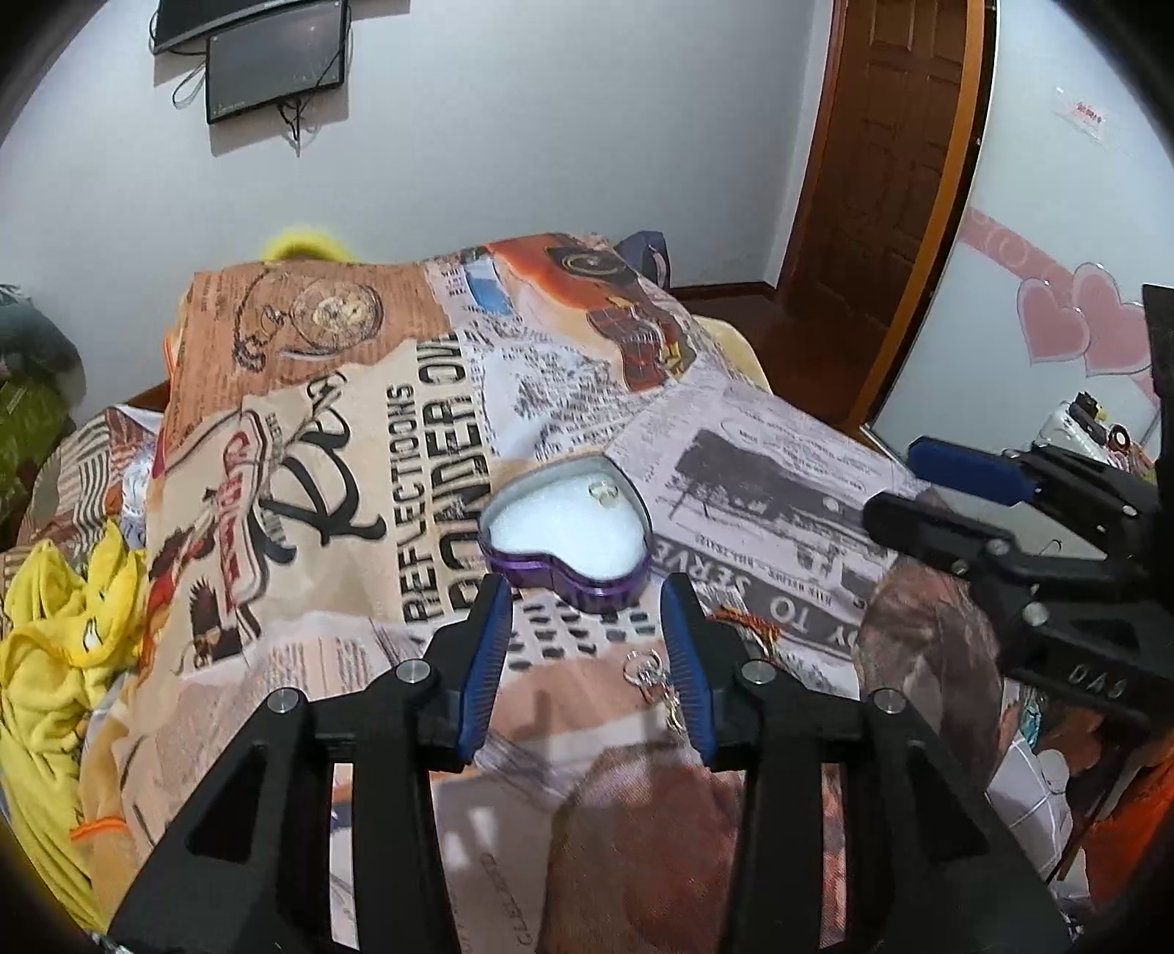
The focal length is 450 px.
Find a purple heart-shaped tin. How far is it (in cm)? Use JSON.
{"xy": [566, 533], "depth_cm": 25.9}
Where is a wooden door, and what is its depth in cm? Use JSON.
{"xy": [888, 169], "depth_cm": 120.0}
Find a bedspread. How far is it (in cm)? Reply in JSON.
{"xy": [367, 441], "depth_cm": 31.4}
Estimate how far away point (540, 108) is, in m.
1.058
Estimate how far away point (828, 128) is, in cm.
134.2
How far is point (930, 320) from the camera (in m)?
0.899
